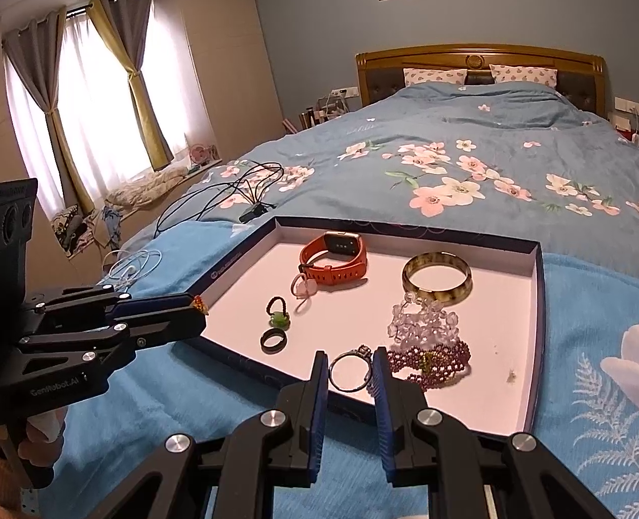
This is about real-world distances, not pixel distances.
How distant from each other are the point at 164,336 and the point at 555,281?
0.966ft

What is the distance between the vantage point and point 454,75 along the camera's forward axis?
5.289 feet

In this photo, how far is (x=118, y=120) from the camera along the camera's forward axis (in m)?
1.945

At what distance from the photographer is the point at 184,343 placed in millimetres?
270

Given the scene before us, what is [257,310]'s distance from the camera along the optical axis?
286 millimetres

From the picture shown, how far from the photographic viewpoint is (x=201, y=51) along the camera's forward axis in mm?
1989

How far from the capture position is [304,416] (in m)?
0.081

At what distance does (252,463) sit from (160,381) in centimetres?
22.3

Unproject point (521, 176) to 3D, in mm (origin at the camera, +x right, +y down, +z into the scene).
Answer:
(484, -213, 624)

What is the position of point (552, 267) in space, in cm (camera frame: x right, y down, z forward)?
(21.1, 0.3, 22.6)

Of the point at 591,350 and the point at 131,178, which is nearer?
the point at 591,350

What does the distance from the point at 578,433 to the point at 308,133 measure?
142.9 centimetres

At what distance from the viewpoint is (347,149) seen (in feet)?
3.070

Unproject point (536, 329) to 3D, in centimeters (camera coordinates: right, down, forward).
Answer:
(14.6, 4.6, 17.0)

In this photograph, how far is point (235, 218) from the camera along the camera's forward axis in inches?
30.61

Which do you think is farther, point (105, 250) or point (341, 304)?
point (105, 250)

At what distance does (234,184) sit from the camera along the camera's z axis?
3.306 feet

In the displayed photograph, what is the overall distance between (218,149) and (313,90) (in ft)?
3.218

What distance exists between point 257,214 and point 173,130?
224.4 centimetres

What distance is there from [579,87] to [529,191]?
63.28 inches

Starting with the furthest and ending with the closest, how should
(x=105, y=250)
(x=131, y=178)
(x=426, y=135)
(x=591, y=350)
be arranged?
(x=131, y=178) > (x=105, y=250) > (x=426, y=135) > (x=591, y=350)

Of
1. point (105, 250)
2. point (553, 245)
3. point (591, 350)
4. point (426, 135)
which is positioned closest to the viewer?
point (591, 350)

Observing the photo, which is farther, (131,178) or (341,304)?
(131,178)
